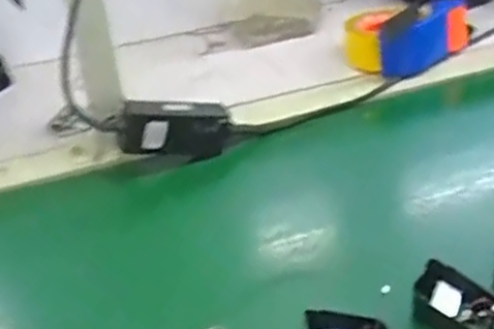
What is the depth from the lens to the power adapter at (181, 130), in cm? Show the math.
Opposite edges: (119, 131), (230, 135)
Actual size across the view ≈ 11.7 cm
Apparent size = √((230 − 119)² + (135 − 131)²) = 111 px
Focal length ≈ 690 px
Distance = focal length × actual size / apparent size = 690 × 11.7 / 111 = 72.7 cm
